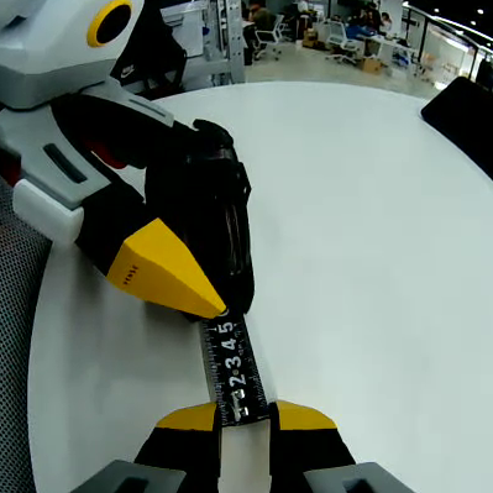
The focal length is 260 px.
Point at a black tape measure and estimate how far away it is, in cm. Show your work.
Position in the image: (231, 367)
Opposite edges: (207, 377), (255, 363)
Apparent size = √((255 - 207)² + (377 - 363)²) = 50 px
Physical size ≈ 2.3 cm
Distance from the camera = focal length × physical size / apparent size = 260 × 2.3 / 50 = 12.0 cm
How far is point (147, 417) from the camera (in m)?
0.122
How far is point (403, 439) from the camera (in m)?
0.108
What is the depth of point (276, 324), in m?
0.149
